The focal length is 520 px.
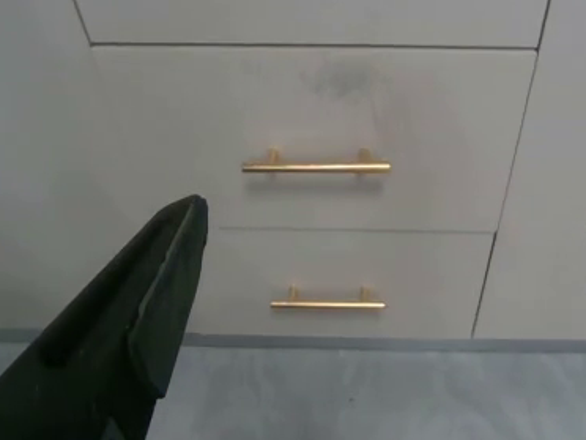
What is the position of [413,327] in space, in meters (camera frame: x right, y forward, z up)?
(0.184, 0.764, -0.163)

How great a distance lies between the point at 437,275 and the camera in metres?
0.673

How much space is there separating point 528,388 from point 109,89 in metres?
0.681

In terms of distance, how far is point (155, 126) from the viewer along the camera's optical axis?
558mm

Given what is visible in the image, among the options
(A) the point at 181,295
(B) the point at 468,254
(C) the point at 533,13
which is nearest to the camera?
(A) the point at 181,295

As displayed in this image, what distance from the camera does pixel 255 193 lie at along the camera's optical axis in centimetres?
60.4

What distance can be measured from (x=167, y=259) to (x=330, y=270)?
1.923ft

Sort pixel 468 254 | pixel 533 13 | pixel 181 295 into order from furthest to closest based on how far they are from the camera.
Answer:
pixel 468 254 → pixel 533 13 → pixel 181 295

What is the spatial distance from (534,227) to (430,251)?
0.430ft

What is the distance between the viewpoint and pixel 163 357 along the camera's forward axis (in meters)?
0.105

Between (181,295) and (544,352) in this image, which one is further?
(544,352)

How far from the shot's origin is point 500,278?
0.666 metres

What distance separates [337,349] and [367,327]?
0.222 ft

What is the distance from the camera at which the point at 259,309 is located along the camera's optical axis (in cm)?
76.4

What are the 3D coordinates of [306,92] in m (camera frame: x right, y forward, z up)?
(0.015, 0.507, 0.124)

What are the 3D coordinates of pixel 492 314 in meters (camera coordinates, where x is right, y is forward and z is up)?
(0.294, 0.725, -0.140)

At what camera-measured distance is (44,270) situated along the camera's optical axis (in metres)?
0.753

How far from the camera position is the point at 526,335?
0.757 meters

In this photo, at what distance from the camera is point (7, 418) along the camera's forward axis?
0.078 meters

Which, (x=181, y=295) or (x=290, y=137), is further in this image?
(x=290, y=137)

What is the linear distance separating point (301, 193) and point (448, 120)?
0.185 meters

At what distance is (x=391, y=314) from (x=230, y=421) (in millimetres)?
277

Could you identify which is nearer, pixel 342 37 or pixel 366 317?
pixel 342 37
